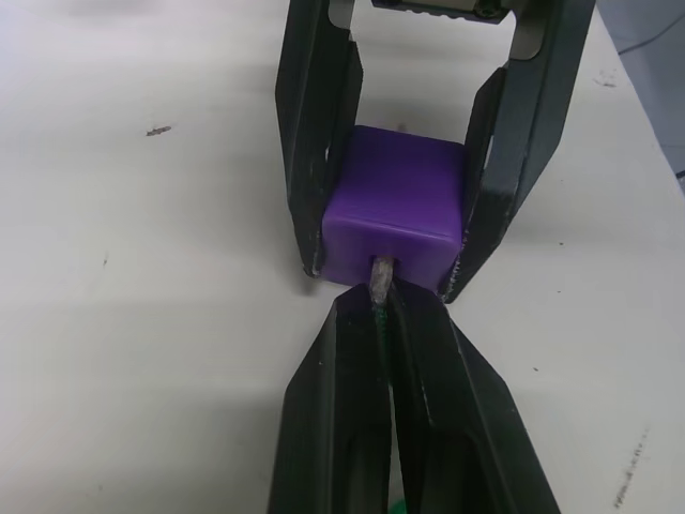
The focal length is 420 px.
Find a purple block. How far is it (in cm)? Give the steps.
Location: (396, 202)
Endpoints: (329, 204), (460, 212)
Apparent size = √((460 - 329)² + (212 - 204)²) = 131 px
Physical size ≈ 2.7 cm
Depth = focal length × physical size / apparent size = 420 × 2.7 / 131 = 8.7 cm
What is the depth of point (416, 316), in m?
0.078
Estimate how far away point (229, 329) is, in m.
0.098
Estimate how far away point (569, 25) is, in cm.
7.9
